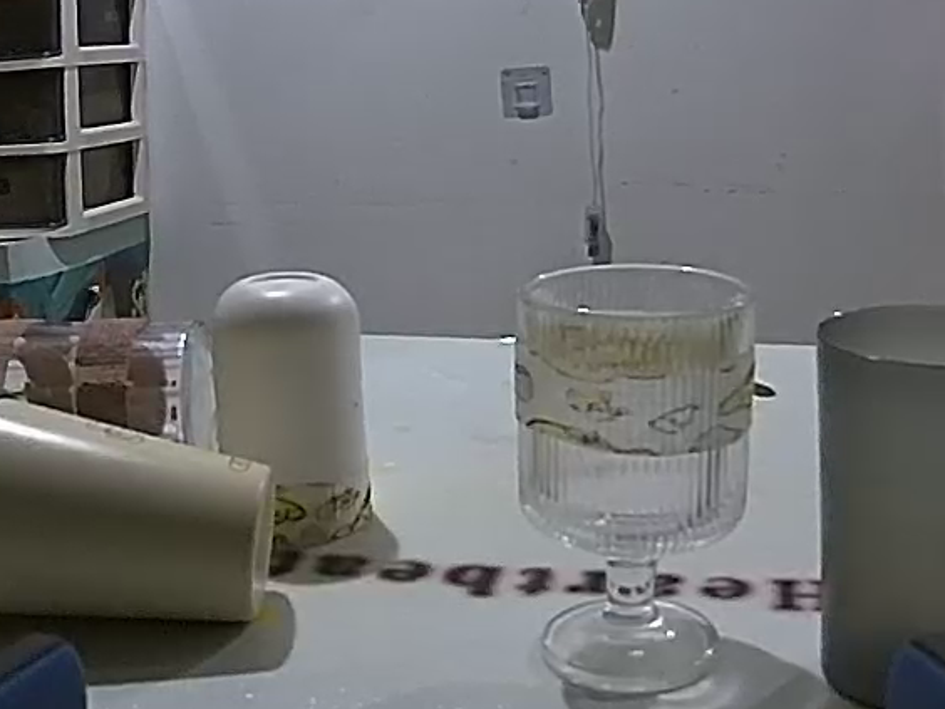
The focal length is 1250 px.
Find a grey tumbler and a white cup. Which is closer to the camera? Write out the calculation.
Grey tumbler: at (932, 403), depth ≈ 32.7 cm
White cup: at (74, 517), depth ≈ 39.2 cm
Comparison: 32.7 < 39.2
Answer: grey tumbler
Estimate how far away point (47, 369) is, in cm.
53.0
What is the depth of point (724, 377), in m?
0.352
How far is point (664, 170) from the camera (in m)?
1.338
